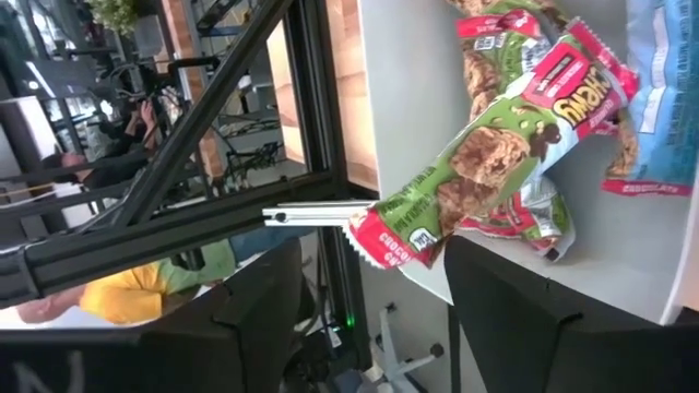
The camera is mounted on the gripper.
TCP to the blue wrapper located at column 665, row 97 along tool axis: 3.4 centimeters
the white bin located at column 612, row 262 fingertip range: 14.6 centimeters
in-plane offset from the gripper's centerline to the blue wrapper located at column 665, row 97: right by 10.3 centimeters and up by 4.3 centimeters
